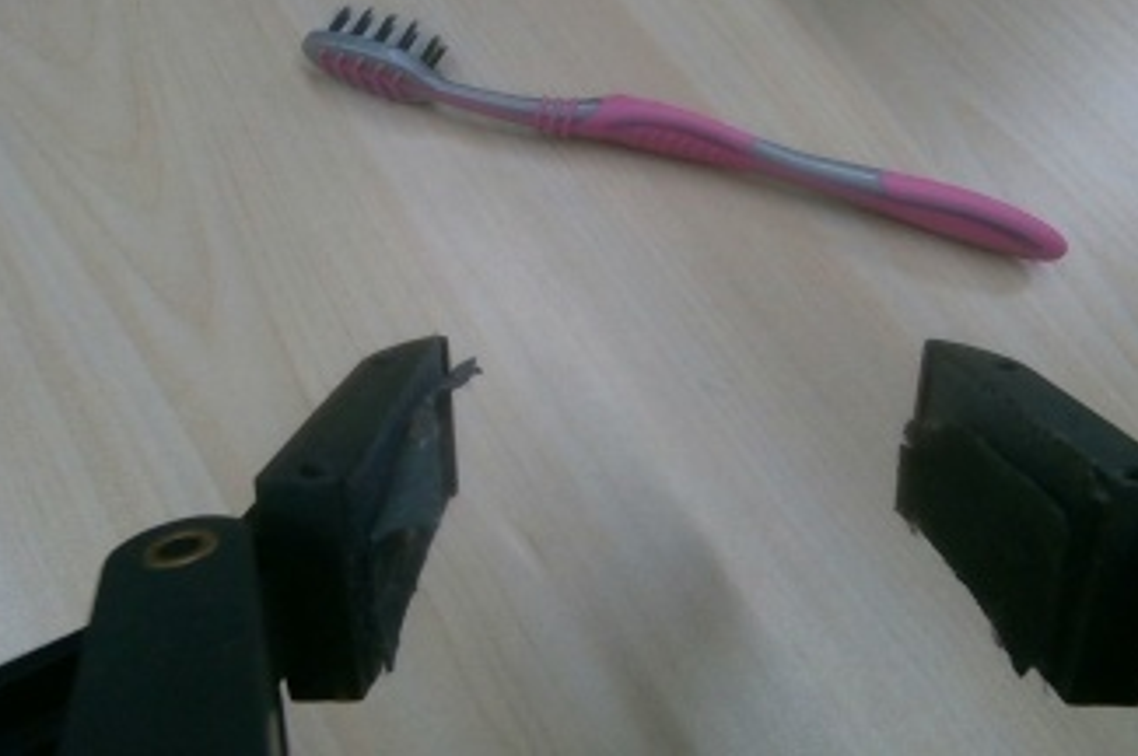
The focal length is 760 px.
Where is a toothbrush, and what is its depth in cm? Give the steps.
Location: (656, 127)
Edges: (309, 33), (1053, 258)
Span in pixels = √((1053 − 309)² + (258 − 33)²) = 777 px
Real span ≈ 18.4 cm
Distance from the camera = focal length × real span ÷ span in pixels = 760 × 18.4 ÷ 777 = 18.0 cm
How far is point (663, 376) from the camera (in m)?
0.162
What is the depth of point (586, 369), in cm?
16.0
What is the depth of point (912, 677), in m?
0.142
